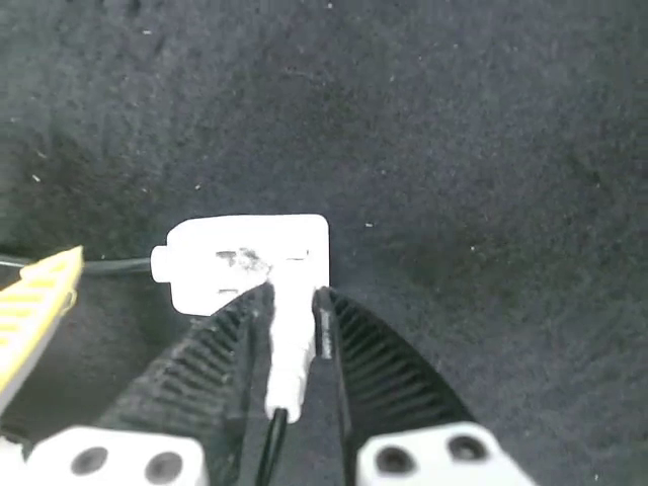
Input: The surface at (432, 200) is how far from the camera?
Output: The z-distance from the camera to the surface at (432, 200) is 136 mm.
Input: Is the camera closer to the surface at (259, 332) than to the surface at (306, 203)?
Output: Yep.
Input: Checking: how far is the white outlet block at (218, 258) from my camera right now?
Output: From the look of it, the white outlet block at (218, 258) is 142 mm from the camera.
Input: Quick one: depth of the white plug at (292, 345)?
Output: The range from the camera to the white plug at (292, 345) is 124 mm.
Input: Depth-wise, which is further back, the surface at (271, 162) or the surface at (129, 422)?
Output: Between the surface at (271, 162) and the surface at (129, 422), the one lying at greater depth is the surface at (271, 162).
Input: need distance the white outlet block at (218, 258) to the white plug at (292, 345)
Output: The actual distance between the white outlet block at (218, 258) and the white plug at (292, 345) is close to 37 mm.
